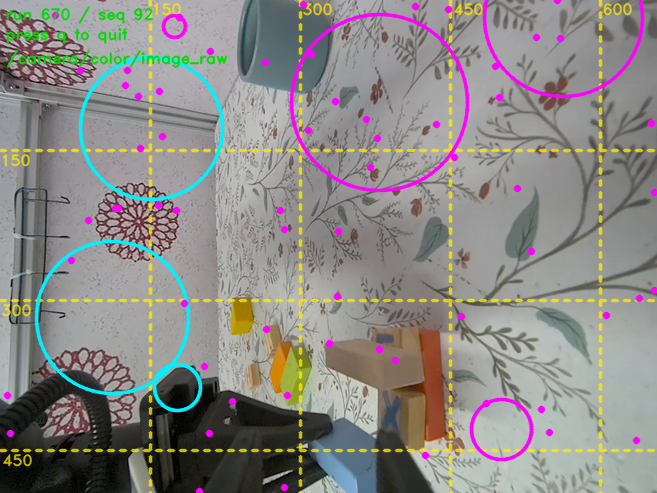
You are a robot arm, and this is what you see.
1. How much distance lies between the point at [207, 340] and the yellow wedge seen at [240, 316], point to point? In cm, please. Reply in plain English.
Straight-line distance, the point at [207, 340] to the yellow wedge seen at [240, 316]: 34.5 centimetres.
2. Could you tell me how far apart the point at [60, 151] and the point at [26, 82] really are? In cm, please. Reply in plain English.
The 3D distance between the point at [60, 151] and the point at [26, 82] comes to 13.5 centimetres.
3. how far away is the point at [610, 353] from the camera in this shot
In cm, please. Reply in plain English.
As far as I can tell, the point at [610, 353] is 14.5 centimetres from the camera.
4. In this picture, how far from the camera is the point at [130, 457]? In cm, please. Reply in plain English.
Along the camera's viewing axis, the point at [130, 457] is 17.7 centimetres out.
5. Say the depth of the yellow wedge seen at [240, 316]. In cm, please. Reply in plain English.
In this image, the depth of the yellow wedge seen at [240, 316] is roughly 55.5 centimetres.
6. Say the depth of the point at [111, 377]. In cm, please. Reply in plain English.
The camera is separated from the point at [111, 377] by 74.0 centimetres.
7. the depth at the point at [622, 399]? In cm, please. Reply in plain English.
The camera's distance to the point at [622, 399] comes out to 14.2 centimetres.
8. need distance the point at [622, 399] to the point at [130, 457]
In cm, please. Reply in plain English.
As the crow flies, the point at [622, 399] to the point at [130, 457] is 22.4 centimetres.
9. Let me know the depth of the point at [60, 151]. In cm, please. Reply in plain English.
The camera sees the point at [60, 151] at a depth of 74.1 centimetres.
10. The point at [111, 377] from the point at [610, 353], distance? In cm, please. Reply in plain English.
Measured in 3D, the distance from the point at [111, 377] to the point at [610, 353] is 85.8 centimetres.
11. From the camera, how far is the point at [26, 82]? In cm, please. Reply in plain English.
The camera sees the point at [26, 82] at a depth of 70.3 centimetres.
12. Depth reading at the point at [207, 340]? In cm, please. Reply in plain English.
The point at [207, 340] appears at a camera distance of 84.4 centimetres.
